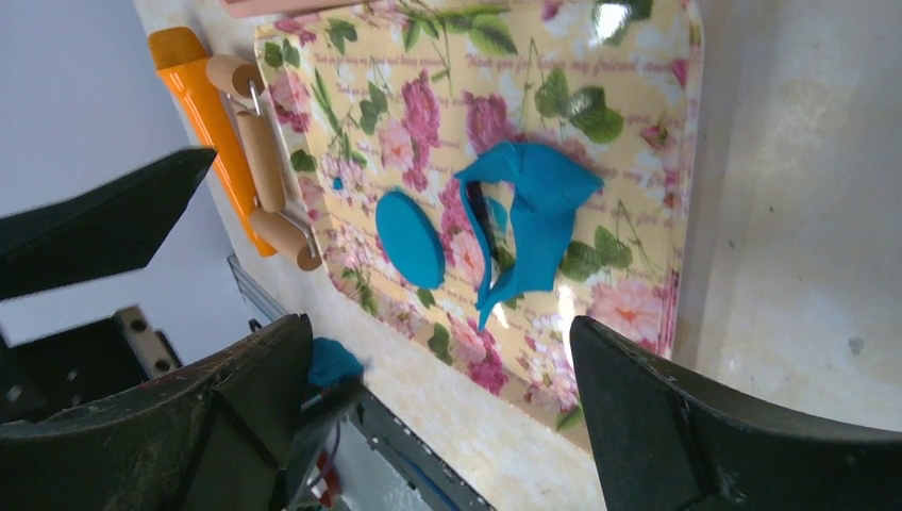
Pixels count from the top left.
Where does the round blue dumpling wrapper lie, in centimeters, relative to the point between the gripper's closed fingertips? Use camera axes x right, y down, z forward.
(-2.4, -3.8, 13.2)
Compute the offset of the wooden roller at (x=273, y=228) from the fingertips (where they meet when closed) in the camera frame, x right, y down, z forward, in centimeters.
(-16.6, -4.9, 29.0)
